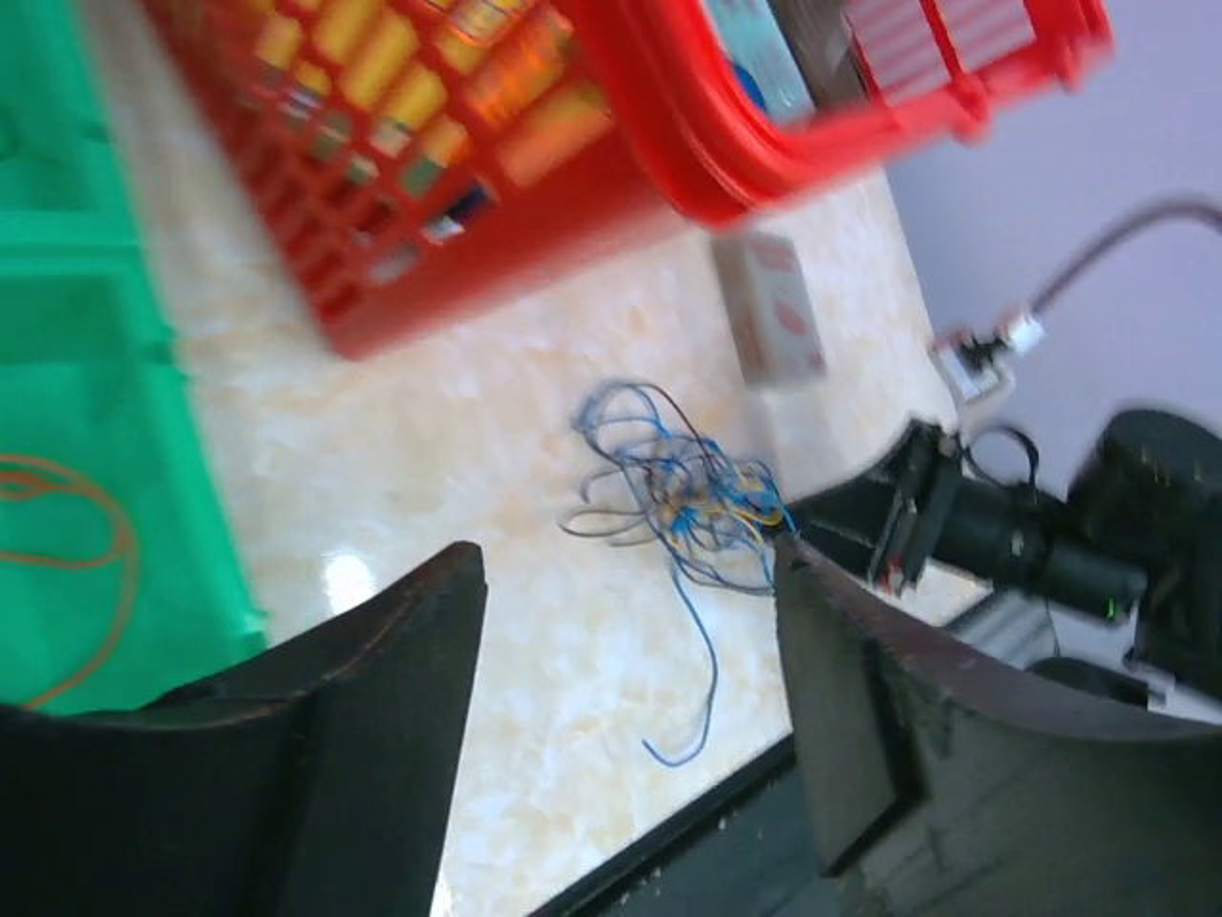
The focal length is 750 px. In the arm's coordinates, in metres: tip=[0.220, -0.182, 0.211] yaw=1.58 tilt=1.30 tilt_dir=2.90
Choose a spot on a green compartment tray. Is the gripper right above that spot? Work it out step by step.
Green compartment tray: at (96, 402)
Spot straight below the gripper: (296, 635)
Gap right in the picture: about -0.082 m
Gap up in the picture: about 0.073 m
Picture right, in the arm's axes = (cos(yaw), sin(yaw)) = (cos(1.58), sin(1.58)) = (-0.009, 1.000)
Picture up, in the arm's axes = (-sin(yaw), cos(yaw)) = (-1.000, -0.009)
Move = gap right * picture right + gap up * picture up = -0.082 * (-0.009, 1.000) + 0.073 * (-1.000, -0.009) = (-0.072, -0.083) m
Target = tip + move = (0.220, -0.182) + (-0.072, -0.083) = (0.148, -0.265) m
Distance to move = sqrt((-0.072)^2 + (-0.083)^2) = 0.110 m
Lined up (within 0.02 m)? 0.110 >= 0.02, so no
